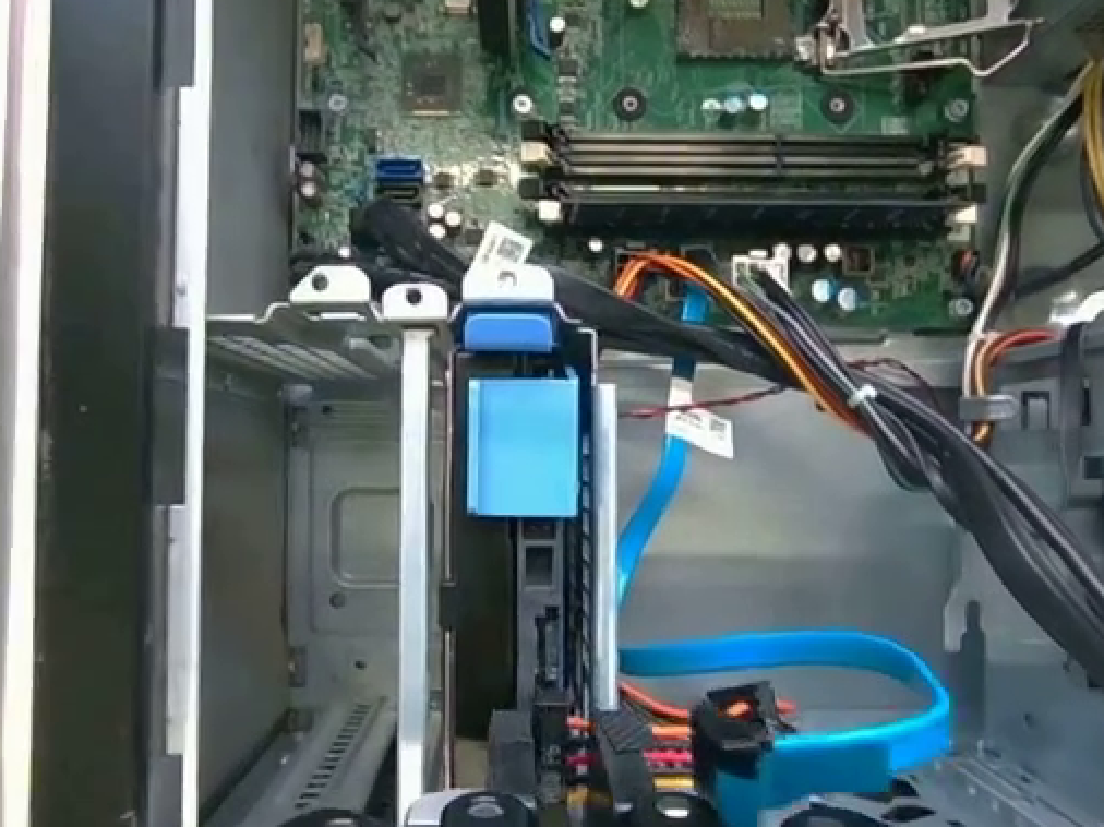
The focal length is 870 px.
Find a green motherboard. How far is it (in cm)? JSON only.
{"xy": [666, 9], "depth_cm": 31.2}
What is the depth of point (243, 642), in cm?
24.9
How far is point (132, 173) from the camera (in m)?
0.151
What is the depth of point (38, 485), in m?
0.149
